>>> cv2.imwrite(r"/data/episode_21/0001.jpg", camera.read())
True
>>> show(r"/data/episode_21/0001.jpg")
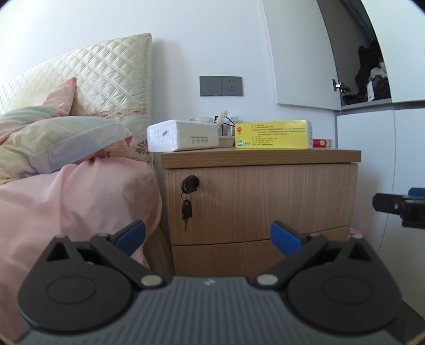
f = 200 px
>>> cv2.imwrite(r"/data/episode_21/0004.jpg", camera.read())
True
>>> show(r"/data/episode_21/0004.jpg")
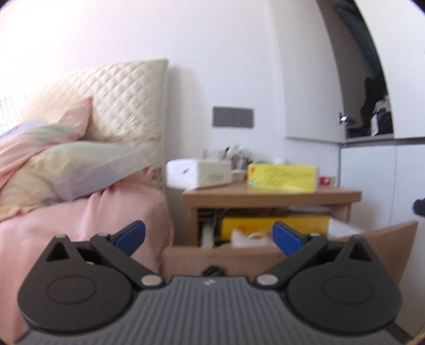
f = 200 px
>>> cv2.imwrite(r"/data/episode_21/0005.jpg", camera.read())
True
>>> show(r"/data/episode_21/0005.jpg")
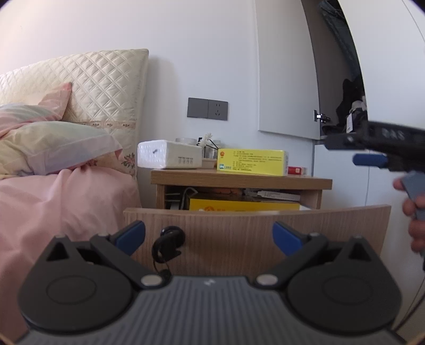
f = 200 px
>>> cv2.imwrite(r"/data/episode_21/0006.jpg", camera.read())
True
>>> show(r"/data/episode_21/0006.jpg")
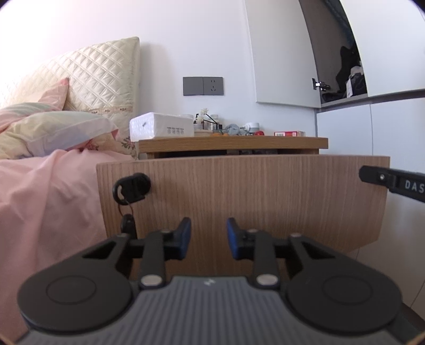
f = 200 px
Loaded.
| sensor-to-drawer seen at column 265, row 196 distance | 20 centimetres. |
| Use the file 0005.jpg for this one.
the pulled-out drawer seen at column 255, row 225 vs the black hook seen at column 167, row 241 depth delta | 3 centimetres. |
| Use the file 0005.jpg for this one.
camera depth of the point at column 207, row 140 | 74 centimetres. |
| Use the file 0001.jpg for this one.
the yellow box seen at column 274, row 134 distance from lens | 36 centimetres. |
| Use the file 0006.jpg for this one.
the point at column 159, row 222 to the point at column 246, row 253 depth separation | 9 centimetres. |
